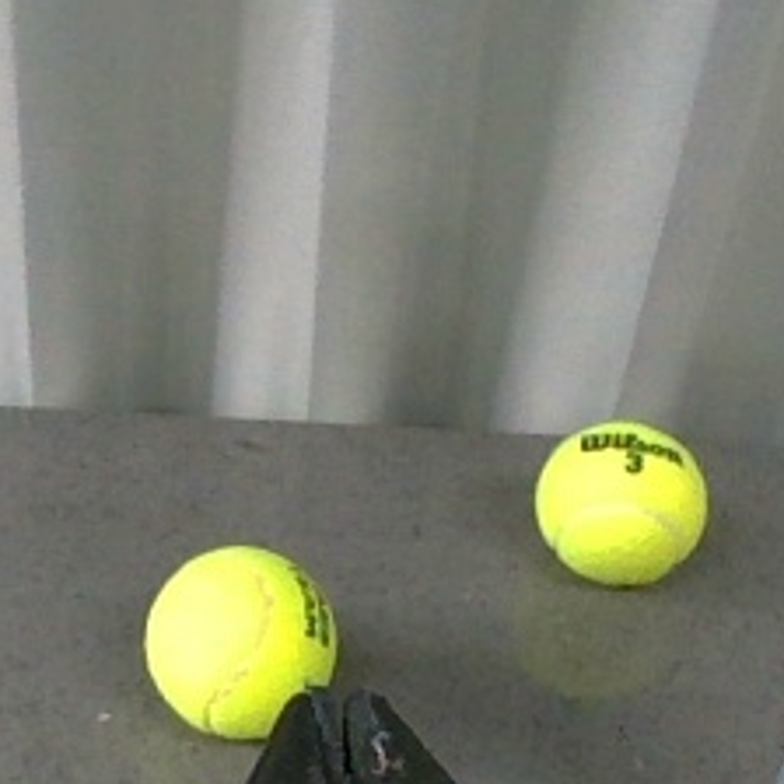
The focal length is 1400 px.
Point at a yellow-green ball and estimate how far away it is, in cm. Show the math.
Position in the image: (621, 502)
Edges: (537, 504), (705, 504)
Size in pixels = 705 - 537 = 168 px
True size ≈ 6.7 cm
Distance from the camera = focal length · true size / size in pixels = 1400 · 6.7 / 168 = 55.8 cm
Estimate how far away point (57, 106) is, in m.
0.618
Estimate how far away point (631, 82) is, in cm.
61.2
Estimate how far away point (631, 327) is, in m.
0.670
